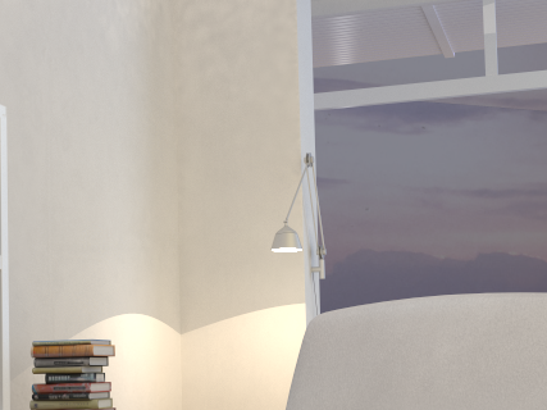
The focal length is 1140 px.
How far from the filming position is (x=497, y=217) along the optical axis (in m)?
14.5

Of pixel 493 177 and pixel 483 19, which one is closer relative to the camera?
pixel 483 19

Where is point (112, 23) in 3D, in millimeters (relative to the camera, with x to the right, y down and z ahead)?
(-787, -878, 5576)

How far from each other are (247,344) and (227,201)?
788mm

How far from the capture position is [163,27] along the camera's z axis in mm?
6288

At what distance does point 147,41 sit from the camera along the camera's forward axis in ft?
19.8

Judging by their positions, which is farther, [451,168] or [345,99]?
[451,168]

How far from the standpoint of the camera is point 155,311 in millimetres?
5864

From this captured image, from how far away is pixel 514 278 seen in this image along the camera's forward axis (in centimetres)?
1443

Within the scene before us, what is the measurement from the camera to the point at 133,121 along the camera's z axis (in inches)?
227

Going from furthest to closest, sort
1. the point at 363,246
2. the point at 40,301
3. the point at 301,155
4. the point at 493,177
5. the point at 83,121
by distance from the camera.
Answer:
the point at 493,177
the point at 363,246
the point at 301,155
the point at 83,121
the point at 40,301

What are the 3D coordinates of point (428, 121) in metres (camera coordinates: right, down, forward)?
(1.90, -1.02, 14.22)

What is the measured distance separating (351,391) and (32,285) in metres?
2.68

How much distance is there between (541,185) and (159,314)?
9.79 m

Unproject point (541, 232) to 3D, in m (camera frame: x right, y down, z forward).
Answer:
(3.41, 0.36, 14.70)

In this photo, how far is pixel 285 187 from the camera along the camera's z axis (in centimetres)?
616

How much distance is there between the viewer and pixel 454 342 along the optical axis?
80.4 inches

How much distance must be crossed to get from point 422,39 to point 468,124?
483 cm

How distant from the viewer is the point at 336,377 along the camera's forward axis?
7.05 ft

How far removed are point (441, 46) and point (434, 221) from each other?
4.39 meters

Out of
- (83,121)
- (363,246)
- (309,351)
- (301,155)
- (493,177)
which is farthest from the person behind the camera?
(493,177)

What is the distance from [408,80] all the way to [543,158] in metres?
2.03

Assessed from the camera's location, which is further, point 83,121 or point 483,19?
point 483,19
